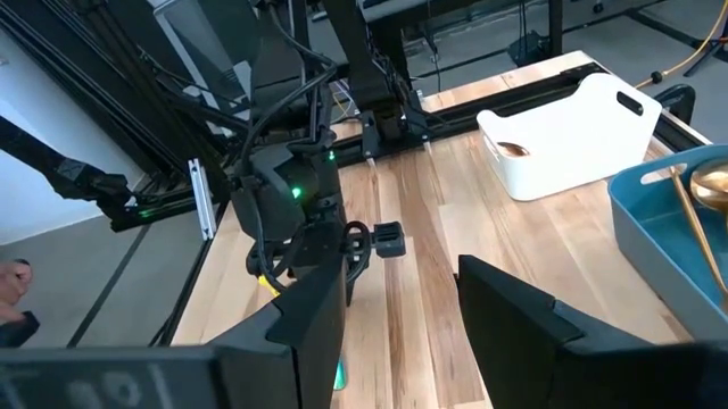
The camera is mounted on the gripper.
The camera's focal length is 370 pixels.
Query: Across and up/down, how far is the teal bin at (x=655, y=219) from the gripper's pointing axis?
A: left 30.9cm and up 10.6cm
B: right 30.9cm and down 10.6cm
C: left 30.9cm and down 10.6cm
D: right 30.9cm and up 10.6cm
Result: B: right 30.9cm and down 10.6cm
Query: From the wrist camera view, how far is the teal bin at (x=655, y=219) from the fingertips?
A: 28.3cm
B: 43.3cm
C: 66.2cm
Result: B: 43.3cm
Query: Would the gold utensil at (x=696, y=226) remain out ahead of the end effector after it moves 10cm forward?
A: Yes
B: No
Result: A: Yes
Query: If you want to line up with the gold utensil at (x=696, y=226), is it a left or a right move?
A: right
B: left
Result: A: right
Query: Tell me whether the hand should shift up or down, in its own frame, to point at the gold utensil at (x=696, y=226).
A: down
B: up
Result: A: down
